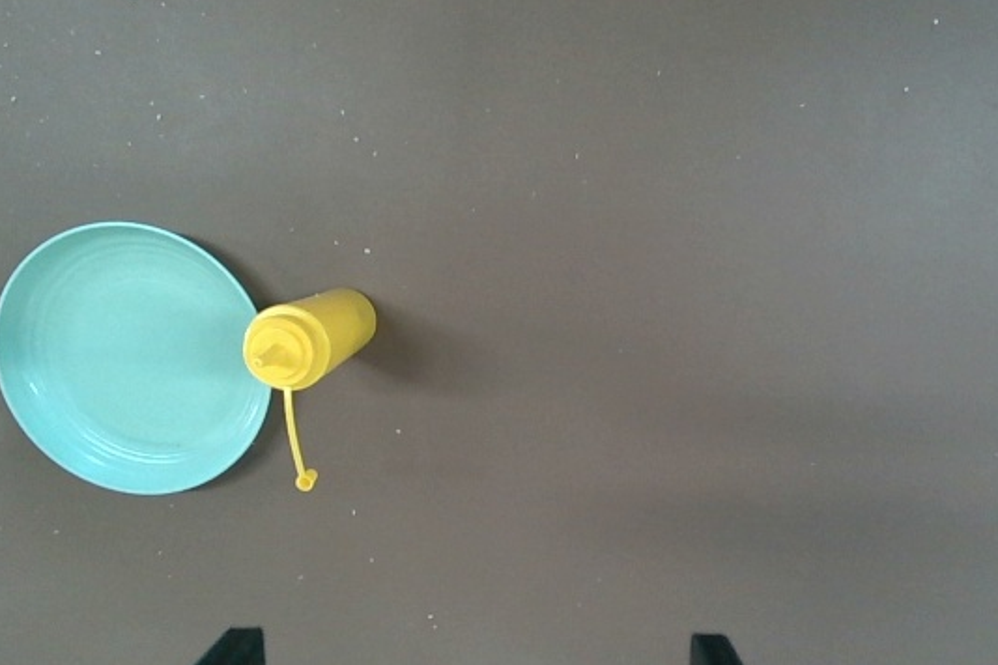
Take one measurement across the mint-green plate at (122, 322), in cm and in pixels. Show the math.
Physical size: about 20.0 cm
Opposite edges: (105, 222), (151, 494)
Size in pixels = sqrt((151 - 105)^2 + (494 - 222)^2) = 276 px
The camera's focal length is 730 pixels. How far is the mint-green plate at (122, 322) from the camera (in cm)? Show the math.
Distance = focal length * physical size / size in pixels = 730 * 20.0 / 276 = 52.9 cm
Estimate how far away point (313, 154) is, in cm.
50.5
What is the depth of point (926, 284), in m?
0.53
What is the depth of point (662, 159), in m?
0.51
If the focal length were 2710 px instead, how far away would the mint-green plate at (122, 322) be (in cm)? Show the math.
Distance = focal length * physical size / size in pixels = 2710 * 20.0 / 276 = 196.4 cm
